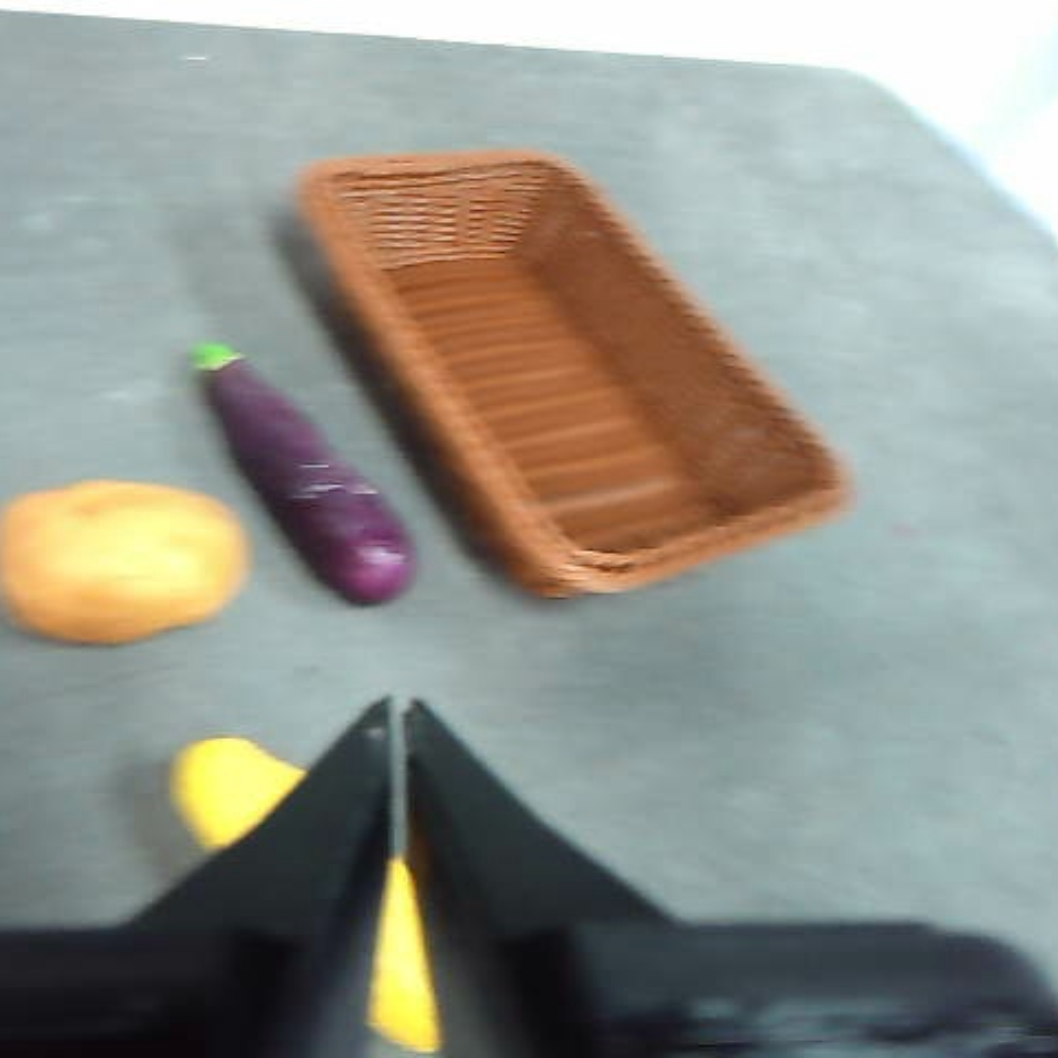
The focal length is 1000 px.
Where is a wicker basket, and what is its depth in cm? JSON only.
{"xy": [618, 450], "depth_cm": 54.1}
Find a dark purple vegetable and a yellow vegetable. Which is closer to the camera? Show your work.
Dark purple vegetable: at (340, 523), depth ~ 41.3 cm
Yellow vegetable: at (89, 560), depth ~ 35.2 cm
Compare the depths: 35.2 < 41.3
Answer: yellow vegetable
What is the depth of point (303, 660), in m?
0.410
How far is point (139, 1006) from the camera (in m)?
0.052
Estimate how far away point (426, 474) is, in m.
0.497
